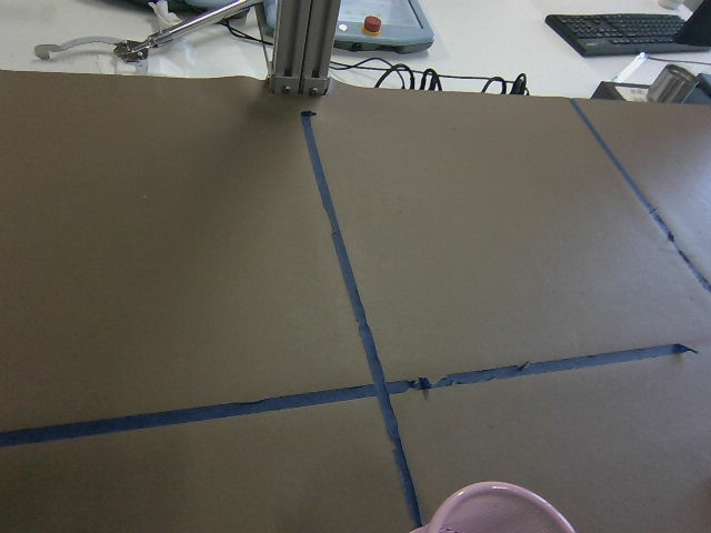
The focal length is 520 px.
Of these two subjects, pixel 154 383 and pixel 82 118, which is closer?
pixel 154 383

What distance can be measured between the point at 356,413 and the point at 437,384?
0.240ft

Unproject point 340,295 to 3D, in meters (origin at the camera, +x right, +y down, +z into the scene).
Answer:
(-0.014, 0.023, 0.450)

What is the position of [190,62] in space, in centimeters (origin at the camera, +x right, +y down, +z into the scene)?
(-24.3, -30.4, 75.9)

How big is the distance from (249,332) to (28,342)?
0.156 m

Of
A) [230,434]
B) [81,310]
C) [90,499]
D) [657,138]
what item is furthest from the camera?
[657,138]

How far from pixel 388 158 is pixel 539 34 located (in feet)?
2.385

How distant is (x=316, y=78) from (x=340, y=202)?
6.69 inches

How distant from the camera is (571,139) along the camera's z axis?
2.226 feet

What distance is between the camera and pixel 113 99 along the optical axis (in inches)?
21.33

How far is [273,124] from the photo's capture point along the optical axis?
22.45 inches

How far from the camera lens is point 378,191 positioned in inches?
21.29

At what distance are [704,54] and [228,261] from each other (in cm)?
129.6

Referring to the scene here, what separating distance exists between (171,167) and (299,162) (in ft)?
0.416

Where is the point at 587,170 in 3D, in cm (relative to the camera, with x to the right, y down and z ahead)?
(28.7, -12.3, 64.2)

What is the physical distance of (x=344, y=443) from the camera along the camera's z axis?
0.373 meters

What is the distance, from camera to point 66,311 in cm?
39.1

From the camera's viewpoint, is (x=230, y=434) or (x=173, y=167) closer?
(x=230, y=434)

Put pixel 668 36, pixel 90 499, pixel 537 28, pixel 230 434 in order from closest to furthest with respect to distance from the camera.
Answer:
pixel 90 499
pixel 230 434
pixel 537 28
pixel 668 36

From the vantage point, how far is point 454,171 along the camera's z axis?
23.07 inches

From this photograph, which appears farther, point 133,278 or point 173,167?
point 173,167

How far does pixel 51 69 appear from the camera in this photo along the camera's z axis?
694 millimetres

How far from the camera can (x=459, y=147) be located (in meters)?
0.617
